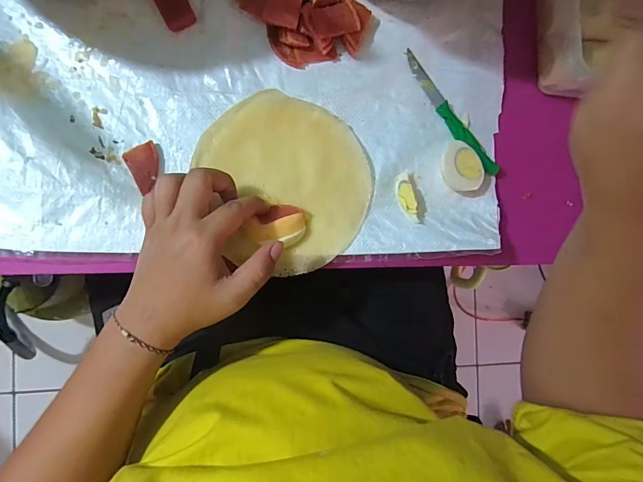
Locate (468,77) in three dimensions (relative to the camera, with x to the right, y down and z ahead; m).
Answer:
(0.152, -0.168, 0.390)

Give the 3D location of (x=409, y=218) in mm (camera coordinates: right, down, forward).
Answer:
(88, -22, 380)

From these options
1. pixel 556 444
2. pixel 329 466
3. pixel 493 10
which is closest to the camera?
pixel 329 466

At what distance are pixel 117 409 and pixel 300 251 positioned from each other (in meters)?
0.199

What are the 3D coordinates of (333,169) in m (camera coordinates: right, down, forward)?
(0.013, -0.071, 0.379)

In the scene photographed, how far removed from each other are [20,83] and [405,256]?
385mm

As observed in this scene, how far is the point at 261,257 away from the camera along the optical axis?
0.310m

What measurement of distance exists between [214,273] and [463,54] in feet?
1.070

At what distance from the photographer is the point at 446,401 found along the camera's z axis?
42.8 cm

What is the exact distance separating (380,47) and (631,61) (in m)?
0.258

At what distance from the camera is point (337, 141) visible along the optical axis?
37.7 centimetres

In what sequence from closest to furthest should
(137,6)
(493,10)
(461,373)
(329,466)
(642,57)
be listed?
(642,57) → (329,466) → (137,6) → (493,10) → (461,373)

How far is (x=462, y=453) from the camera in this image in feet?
0.805

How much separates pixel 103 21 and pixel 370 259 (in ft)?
1.079

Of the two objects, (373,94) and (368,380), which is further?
(373,94)

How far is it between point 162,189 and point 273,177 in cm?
10.5

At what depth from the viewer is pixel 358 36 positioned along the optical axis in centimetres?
36.3

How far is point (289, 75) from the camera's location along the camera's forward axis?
0.373m

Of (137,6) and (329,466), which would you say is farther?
(137,6)

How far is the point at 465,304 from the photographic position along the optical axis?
3.559 ft

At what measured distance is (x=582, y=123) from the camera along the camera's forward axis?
18.9 centimetres

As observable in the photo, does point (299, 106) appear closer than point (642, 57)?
No

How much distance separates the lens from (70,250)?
34.2 cm
